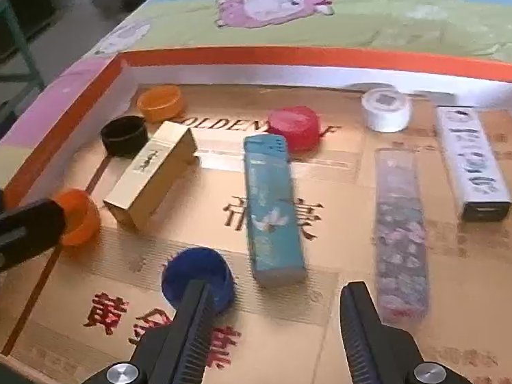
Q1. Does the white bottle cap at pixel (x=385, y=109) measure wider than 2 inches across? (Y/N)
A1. N.

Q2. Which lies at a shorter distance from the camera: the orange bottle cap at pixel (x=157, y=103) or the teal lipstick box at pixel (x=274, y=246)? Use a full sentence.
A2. Weighing the orange bottle cap at pixel (x=157, y=103) against the teal lipstick box at pixel (x=274, y=246) for camera distance, the nearer is the teal lipstick box.

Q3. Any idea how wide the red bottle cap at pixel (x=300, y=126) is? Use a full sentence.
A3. The real-world width of the red bottle cap at pixel (x=300, y=126) is close to 1.1 inches.

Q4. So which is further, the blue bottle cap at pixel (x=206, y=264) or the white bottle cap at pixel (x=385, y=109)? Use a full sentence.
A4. Of the two, the blue bottle cap at pixel (x=206, y=264) and the white bottle cap at pixel (x=385, y=109), the farther is the white bottle cap.

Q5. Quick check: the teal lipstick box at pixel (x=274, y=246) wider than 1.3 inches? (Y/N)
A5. N.

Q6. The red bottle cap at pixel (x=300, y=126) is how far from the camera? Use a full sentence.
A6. Measured from the camera, the red bottle cap at pixel (x=300, y=126) is 9.2 inches away.

